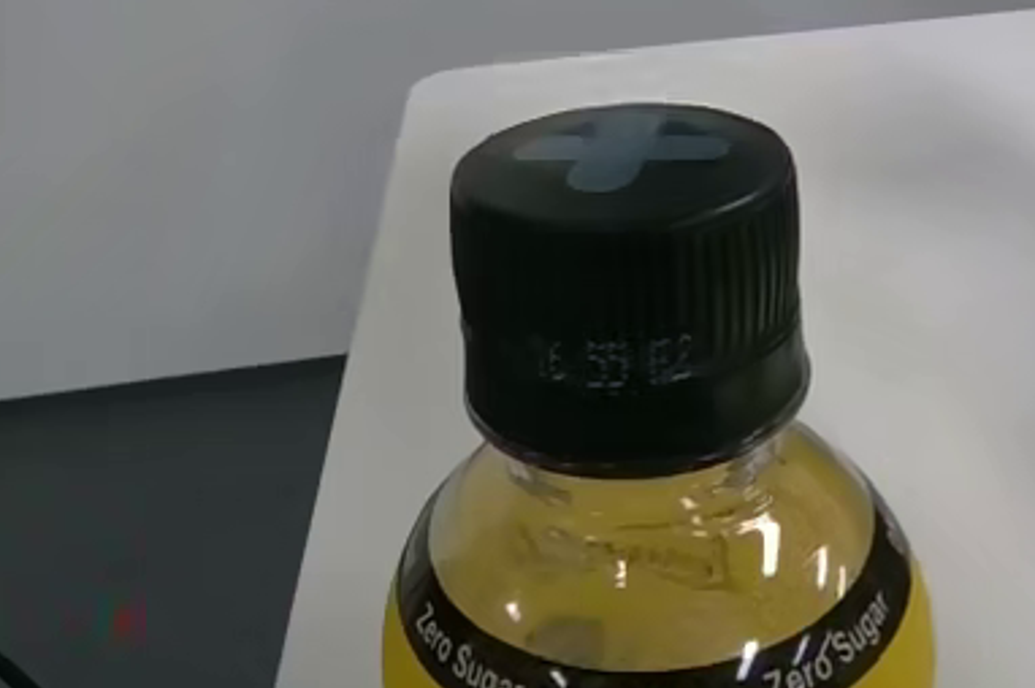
width of the black cap located at (602, 288) in scene:
3 centimetres
